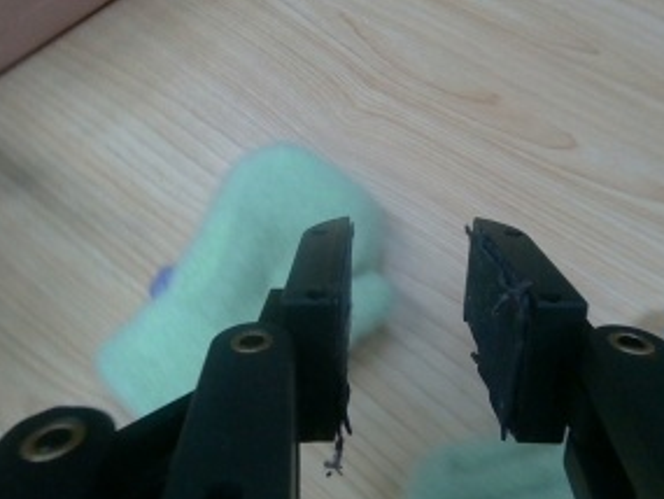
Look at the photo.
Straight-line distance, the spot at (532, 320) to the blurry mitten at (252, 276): 13 centimetres.
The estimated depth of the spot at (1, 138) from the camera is 24 centimetres.
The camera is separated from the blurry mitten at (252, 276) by 18 centimetres.
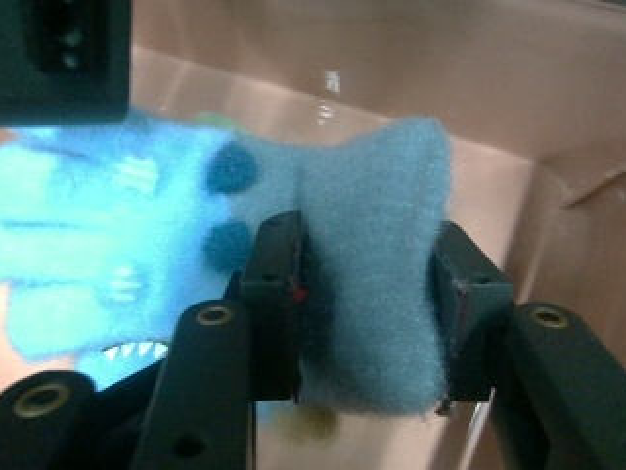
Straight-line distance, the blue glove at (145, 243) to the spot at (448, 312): 7 centimetres.
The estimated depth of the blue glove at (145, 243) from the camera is 9 centimetres.
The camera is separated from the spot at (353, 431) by 15 centimetres.
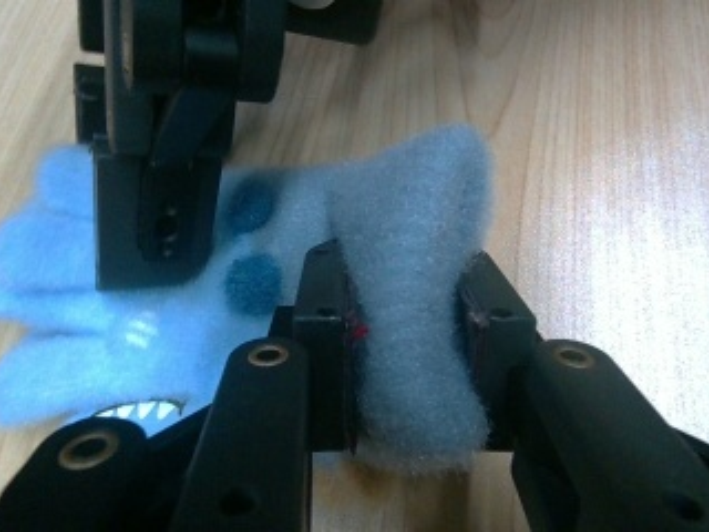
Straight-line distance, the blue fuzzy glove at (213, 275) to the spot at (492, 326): 6 centimetres.
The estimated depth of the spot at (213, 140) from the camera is 9 centimetres.
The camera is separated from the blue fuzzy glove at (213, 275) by 10 centimetres.
